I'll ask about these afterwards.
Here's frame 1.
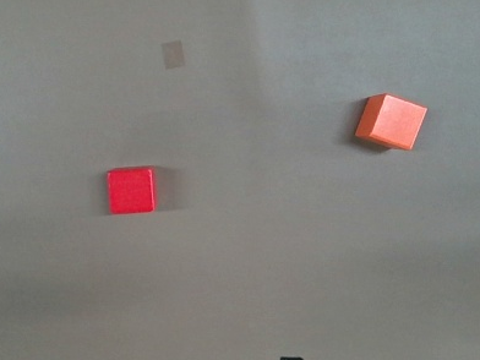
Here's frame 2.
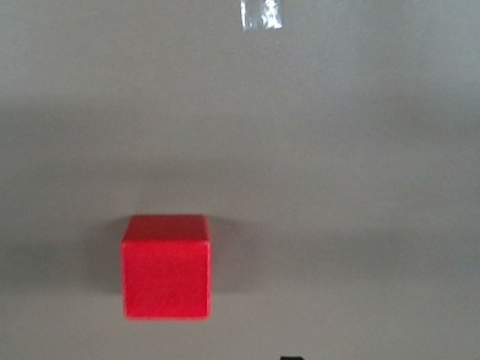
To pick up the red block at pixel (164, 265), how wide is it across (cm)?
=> Around 5.0 cm across.
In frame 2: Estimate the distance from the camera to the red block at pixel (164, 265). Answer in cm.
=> The depth is 26.5 cm.
